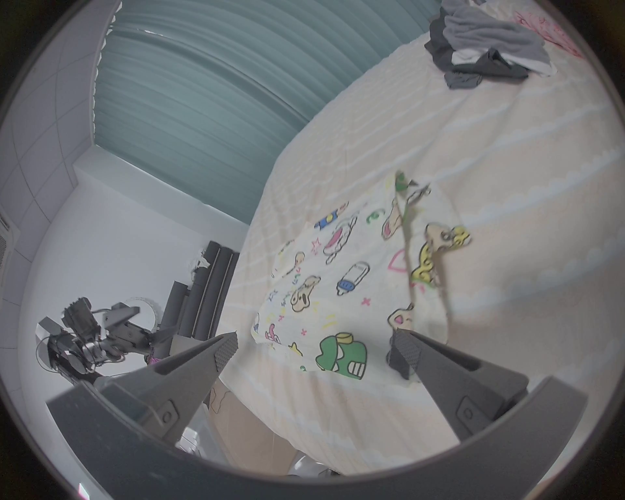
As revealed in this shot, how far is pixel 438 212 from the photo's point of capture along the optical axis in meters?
0.14

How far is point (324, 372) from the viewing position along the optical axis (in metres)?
0.18

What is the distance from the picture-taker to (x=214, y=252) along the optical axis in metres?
1.97

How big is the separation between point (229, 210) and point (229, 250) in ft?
1.77

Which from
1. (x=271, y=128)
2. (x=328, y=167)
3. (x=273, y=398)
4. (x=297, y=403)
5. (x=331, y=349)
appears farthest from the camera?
(x=271, y=128)

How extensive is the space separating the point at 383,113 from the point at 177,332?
2328 mm

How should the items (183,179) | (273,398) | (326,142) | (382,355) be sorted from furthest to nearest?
(183,179), (326,142), (273,398), (382,355)

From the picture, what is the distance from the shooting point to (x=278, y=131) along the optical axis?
127.2 cm

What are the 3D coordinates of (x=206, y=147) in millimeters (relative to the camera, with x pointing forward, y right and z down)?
(1351, -1068, -1022)

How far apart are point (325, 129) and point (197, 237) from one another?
78.95 inches

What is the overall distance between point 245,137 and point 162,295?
1972 millimetres

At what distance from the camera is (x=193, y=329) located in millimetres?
1509

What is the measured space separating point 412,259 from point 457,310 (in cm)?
6.2

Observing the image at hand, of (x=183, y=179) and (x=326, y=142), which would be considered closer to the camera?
(x=326, y=142)

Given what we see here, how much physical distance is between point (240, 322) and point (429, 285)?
1.591 ft

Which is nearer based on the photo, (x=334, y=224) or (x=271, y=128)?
(x=334, y=224)

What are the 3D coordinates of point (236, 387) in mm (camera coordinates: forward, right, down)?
(320, -187, 338)

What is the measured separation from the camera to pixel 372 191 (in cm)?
19.2

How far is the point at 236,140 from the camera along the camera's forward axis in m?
1.32

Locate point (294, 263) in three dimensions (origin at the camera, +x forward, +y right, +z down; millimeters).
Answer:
(281, -31, 22)

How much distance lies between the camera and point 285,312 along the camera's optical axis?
20.2cm

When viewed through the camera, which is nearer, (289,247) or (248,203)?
(289,247)

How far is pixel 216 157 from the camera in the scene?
1.45 meters
